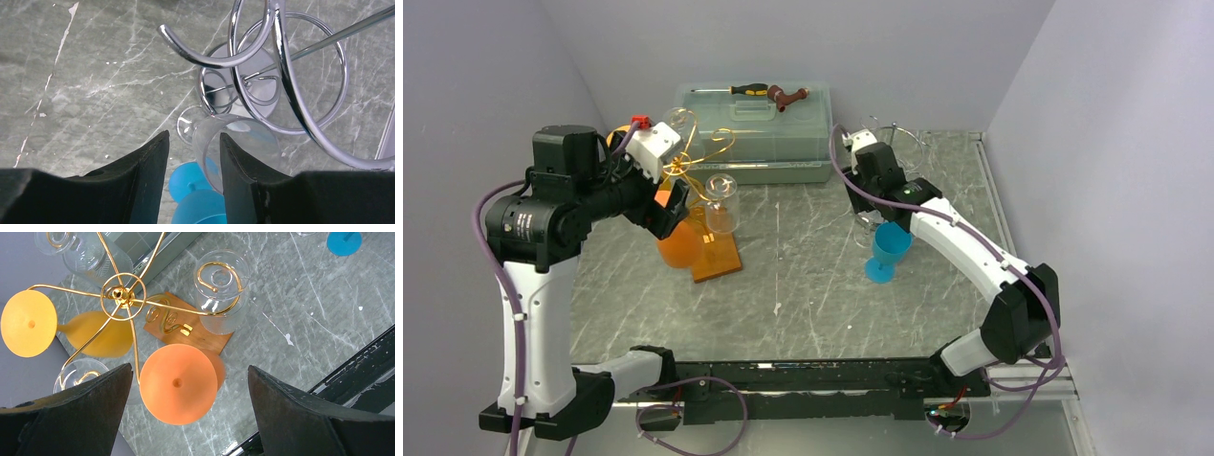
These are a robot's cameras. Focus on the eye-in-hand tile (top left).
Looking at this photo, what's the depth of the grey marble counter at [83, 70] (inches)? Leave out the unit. 12.0
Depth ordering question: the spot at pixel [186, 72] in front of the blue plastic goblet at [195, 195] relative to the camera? no
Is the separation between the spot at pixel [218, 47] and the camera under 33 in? yes
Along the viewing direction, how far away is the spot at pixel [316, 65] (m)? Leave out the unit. 0.372
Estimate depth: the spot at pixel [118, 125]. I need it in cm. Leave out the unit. 31.6
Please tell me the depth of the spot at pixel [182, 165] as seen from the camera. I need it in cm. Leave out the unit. 33.3
